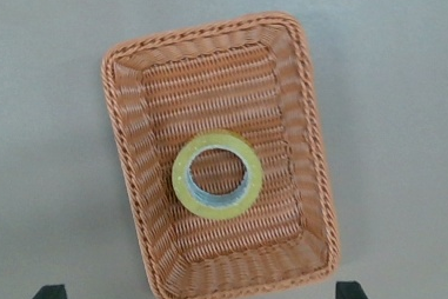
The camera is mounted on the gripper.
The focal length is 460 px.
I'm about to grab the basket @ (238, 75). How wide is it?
I'd estimate 24.3 cm.
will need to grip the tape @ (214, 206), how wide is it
About 11.2 cm.
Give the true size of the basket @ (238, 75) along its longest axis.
About 34.2 cm, I think.
